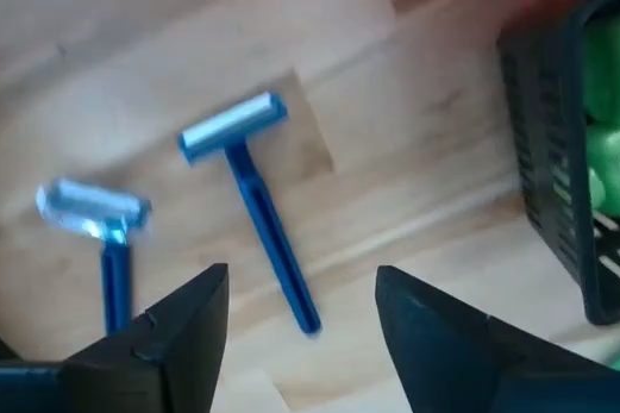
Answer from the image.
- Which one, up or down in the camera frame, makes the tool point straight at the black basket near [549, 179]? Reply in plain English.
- Up, in the image.
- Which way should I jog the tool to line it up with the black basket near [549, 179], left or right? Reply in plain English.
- Looks like right.
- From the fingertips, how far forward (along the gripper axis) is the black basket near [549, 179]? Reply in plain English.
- Around 4.1 cm forward.
